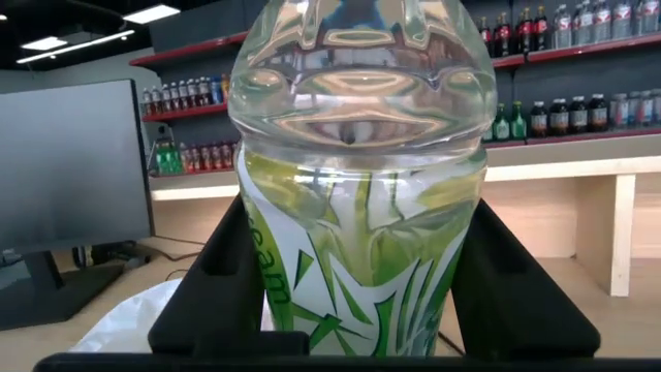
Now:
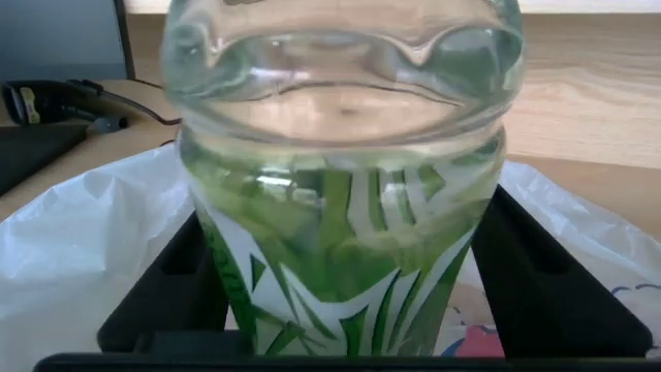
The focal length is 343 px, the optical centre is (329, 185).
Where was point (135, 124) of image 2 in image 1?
[155, 259]
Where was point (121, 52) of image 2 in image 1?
[147, 222]
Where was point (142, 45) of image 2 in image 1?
[161, 209]
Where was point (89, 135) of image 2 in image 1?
[125, 271]
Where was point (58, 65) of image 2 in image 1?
[111, 233]
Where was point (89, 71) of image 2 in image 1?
[128, 235]
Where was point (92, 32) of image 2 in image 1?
[131, 213]
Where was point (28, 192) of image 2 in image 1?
[86, 313]
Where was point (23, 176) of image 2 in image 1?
[83, 303]
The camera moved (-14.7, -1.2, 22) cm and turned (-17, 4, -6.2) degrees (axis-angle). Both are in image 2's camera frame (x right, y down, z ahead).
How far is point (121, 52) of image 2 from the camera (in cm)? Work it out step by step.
In image 1: (147, 222)
Lens distortion: small
Without the rotation = (147, 222) rotated by (17, -4, 6.2) degrees = (113, 96)
Disparity in y = 96 − 52 = 44 px
Pixels from centre = 96 − 185 = -89 px
Depth = (focal length × move down − pixels from centre × move ahead) ÷ disparity = (343 × (-1.2) − (-89) × 22) ÷ 44 = (-411.6 − (-1958)) ÷ 44 = 1546.4 ÷ 44 = 35.1 cm
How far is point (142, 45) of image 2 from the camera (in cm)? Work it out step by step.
In image 1: (161, 209)
Lens distortion: small
Without the rotation = (161, 209) rotated by (17, -4, 6.2) degrees = (128, 84)
Disparity in y = 84 − 45 = 39 px
Pixels from centre = 84 − 185 = -101 px
Depth = (focal length × move down − pixels from centre × move ahead) ÷ disparity = (343 × (-1.2) − (-101) × 22) ÷ 39 = (-411.6 − (-2222)) ÷ 39 = 1810.4 ÷ 39 = 46.4 cm
